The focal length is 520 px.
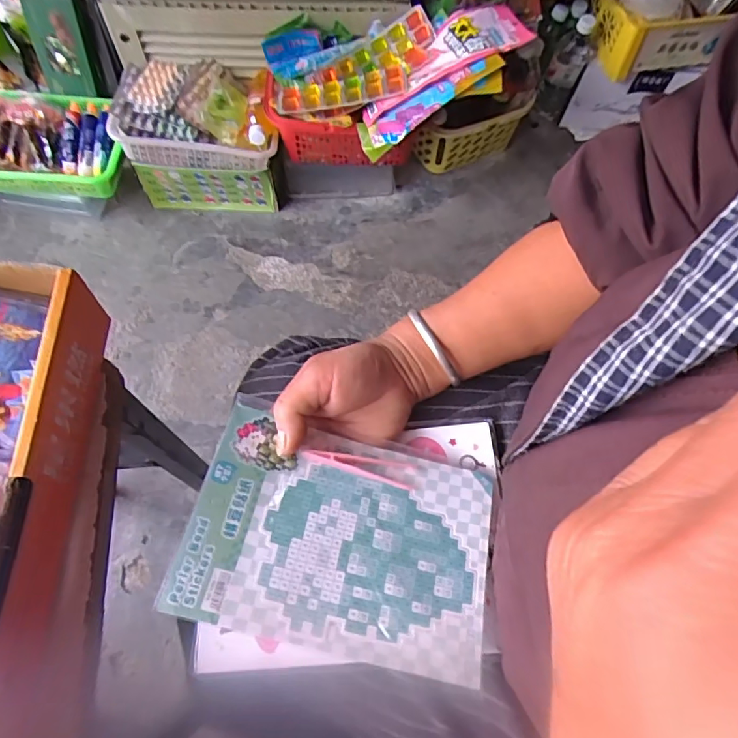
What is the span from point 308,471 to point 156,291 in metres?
0.704

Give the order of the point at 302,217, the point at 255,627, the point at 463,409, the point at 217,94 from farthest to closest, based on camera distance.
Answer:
the point at 302,217 > the point at 217,94 > the point at 463,409 > the point at 255,627

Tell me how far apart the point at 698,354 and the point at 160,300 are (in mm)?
896

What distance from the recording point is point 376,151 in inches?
32.60

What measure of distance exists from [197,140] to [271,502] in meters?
0.771

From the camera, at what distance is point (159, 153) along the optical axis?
870mm

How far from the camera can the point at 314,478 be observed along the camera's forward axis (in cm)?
33.3

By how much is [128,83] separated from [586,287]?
2.859 feet

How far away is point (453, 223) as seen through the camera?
1006 mm

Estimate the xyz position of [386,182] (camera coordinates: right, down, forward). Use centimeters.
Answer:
(3.4, -35.4, 99.2)

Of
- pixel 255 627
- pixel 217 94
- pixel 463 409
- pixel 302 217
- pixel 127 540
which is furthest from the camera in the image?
pixel 302 217

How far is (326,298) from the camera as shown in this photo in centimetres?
93.6

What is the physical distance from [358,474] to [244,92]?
834mm

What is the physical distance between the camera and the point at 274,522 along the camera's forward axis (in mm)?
312

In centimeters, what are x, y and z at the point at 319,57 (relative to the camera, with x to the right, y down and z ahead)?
(-8.0, -50.3, 84.1)

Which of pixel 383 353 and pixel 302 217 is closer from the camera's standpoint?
pixel 383 353

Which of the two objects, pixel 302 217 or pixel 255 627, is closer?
pixel 255 627

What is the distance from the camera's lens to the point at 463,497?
13.62 inches

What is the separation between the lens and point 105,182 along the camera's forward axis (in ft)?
2.828

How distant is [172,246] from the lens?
0.961 m

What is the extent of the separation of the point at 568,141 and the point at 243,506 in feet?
3.479

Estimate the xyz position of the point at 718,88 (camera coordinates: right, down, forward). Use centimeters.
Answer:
(16.6, -13.3, 24.8)

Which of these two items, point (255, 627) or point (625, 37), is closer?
point (255, 627)
